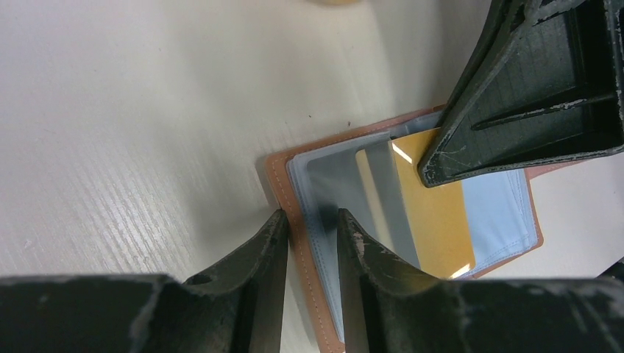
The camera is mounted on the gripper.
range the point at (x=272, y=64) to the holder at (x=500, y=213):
6.3 in.
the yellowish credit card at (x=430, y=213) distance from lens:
6.8 in.
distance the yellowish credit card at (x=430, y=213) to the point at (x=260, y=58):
4.7 in.
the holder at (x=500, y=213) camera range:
7.6 in.
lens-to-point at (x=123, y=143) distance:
5.1 in.
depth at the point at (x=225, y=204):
5.7 in.
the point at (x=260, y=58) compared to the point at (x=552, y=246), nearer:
The point at (x=260, y=58).
